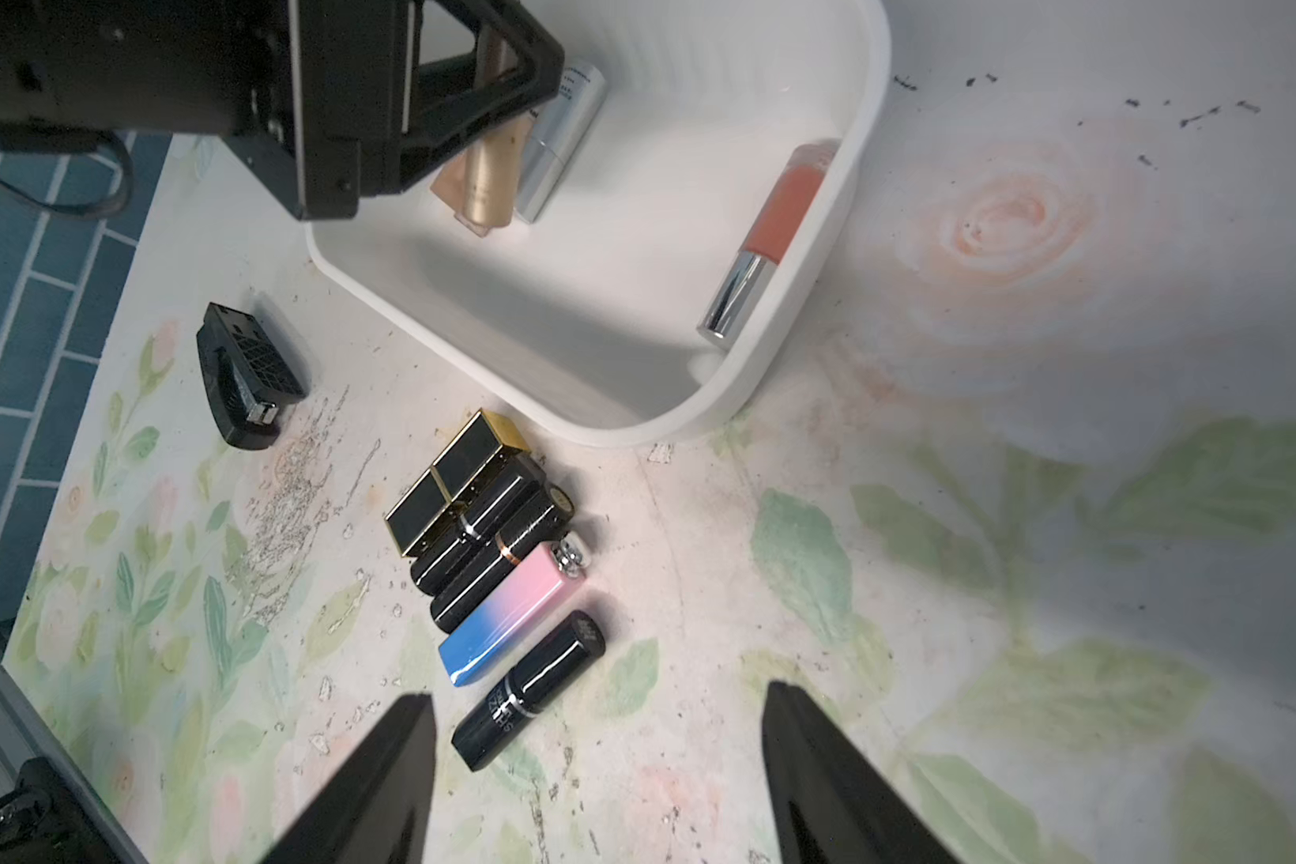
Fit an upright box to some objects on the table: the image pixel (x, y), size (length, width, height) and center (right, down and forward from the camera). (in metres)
black lipstick tube: [546, 514]; [0.080, 0.016, 0.020]; [-0.063, 0.053, 0.238] m
black and gold lipstick: [478, 452]; [0.077, 0.024, 0.023]; [-0.090, 0.024, 0.251] m

